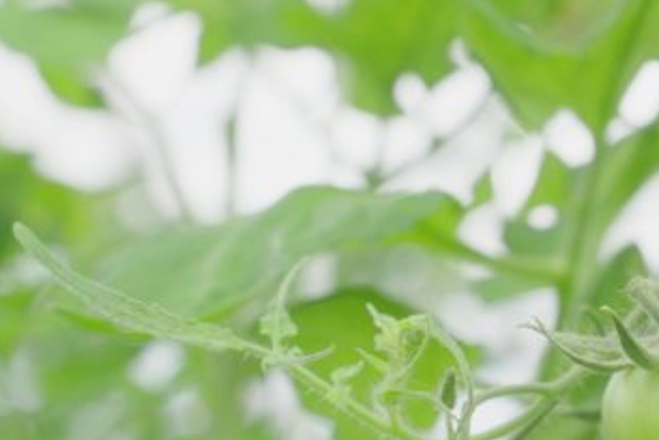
Question: depth check: the surface at x=402, y=44 vs the leaf at x=262, y=247, which is farther
Answer: The surface at x=402, y=44 is more distant.

Question: From where this photo was taken, how far away is the surface at x=198, y=299?
Answer: The surface at x=198, y=299 sits about 600 millimetres away.

Question: Estimate the real-world distance between the leaf at x=262, y=247 and the surface at x=378, y=46.
Answer: They're about 194 millimetres apart.

Question: What is the depth value of the surface at x=378, y=46?
Answer: Around 795 millimetres.

